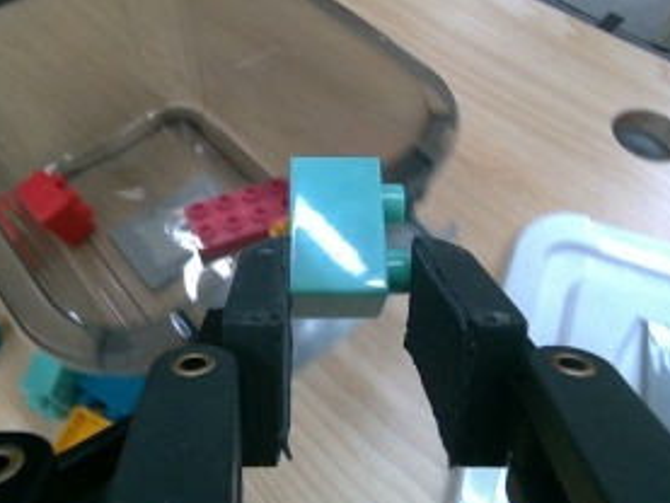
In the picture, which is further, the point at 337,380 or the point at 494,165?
the point at 494,165

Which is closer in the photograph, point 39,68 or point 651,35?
point 39,68

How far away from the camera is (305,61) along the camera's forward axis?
25.6 centimetres

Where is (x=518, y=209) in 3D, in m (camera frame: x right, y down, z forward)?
(0.112, -0.026, 0.327)

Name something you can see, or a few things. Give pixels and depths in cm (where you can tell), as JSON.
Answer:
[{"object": "mint-green brick", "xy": [337, 235], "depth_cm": 10.4}, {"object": "clear plastic box", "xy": [15, 78]}]

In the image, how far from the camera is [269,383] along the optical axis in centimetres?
7.4

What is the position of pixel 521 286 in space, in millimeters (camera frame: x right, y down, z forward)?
(100, 19, 288)

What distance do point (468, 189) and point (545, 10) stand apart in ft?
0.693

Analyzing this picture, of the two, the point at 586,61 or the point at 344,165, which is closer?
the point at 344,165

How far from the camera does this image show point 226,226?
11.41 inches

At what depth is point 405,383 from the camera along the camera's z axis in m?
0.266

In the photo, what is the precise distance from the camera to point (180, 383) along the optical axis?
0.063 m

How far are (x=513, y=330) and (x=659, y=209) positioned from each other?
31.5 cm

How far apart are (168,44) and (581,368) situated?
33.3 cm

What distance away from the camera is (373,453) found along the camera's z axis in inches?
9.74

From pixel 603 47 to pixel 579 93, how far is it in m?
0.062

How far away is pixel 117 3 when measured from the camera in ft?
0.977

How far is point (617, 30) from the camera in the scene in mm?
1462
